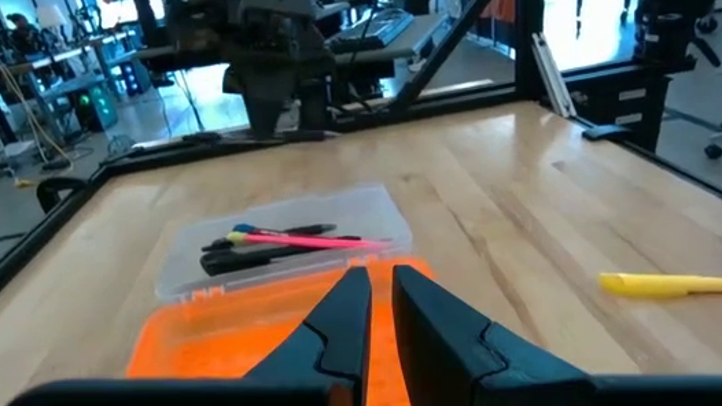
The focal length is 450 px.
What's the camera depth reading for the surface at x=505, y=107 in centimeters? Just the number.
73.8
Depth difference? the surface at x=55, y=165 vs. the surface at x=534, y=13. Report lengths in centimeters. Just the number.
273.5
In this picture, how far from the camera is the surface at x=96, y=121 in centimeters? Just the number.
402.0
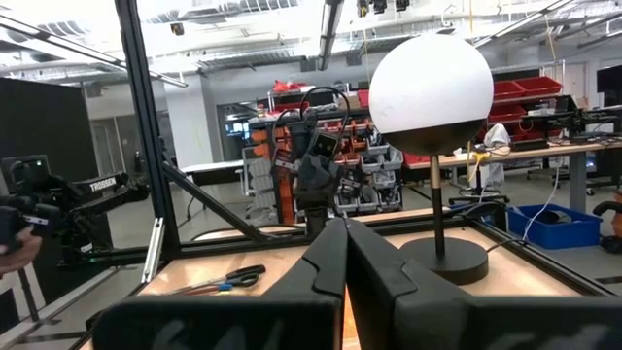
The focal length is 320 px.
What's the camera depth reading for the surface at x=587, y=38 in centimeters? Just the number.
430.0
Depth difference? the surface at x=20, y=105 vs. the surface at x=294, y=283. Report lengths in centimeters. Just the number.
198.2
In this picture, how far from the camera is the surface at x=585, y=149 in centimeters? Just the number.
221.0
